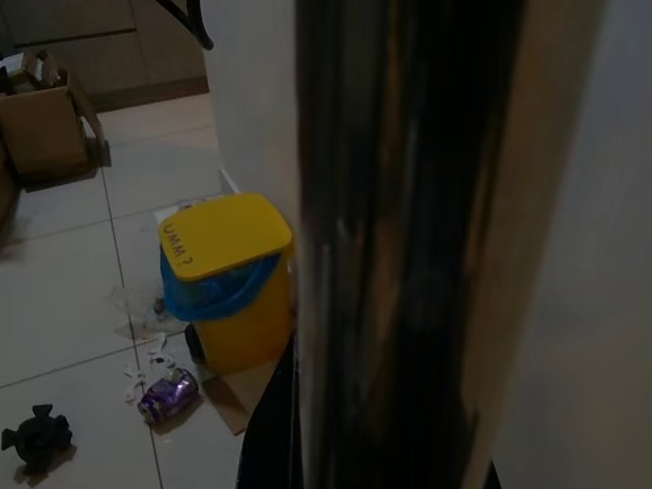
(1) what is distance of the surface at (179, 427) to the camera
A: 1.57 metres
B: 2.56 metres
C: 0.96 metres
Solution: C: 0.96 metres
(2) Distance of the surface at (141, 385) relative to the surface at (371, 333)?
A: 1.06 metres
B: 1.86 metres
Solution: A: 1.06 metres
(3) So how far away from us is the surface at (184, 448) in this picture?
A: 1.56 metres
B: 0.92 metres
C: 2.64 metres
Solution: B: 0.92 metres
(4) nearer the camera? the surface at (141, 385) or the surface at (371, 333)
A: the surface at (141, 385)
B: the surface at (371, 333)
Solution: B: the surface at (371, 333)
